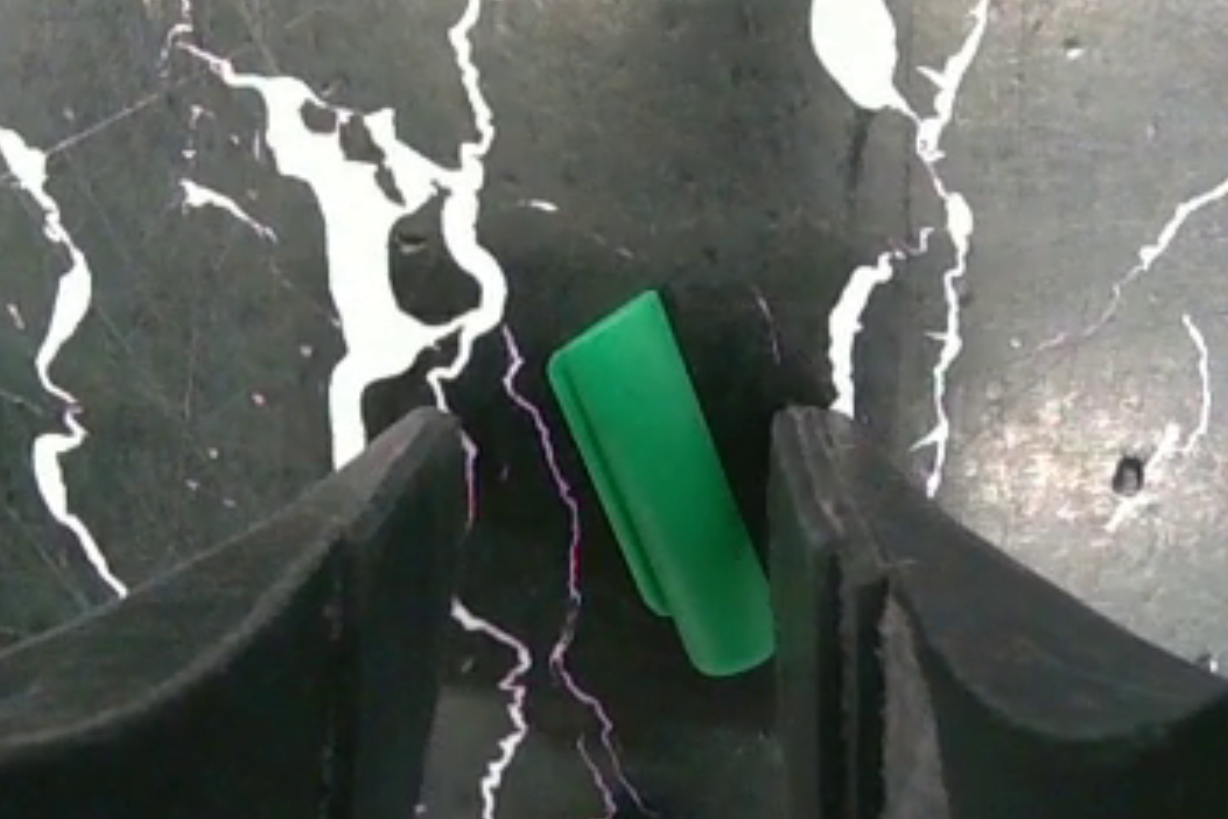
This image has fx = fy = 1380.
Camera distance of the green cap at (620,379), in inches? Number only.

5.6

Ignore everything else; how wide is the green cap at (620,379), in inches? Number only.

0.5

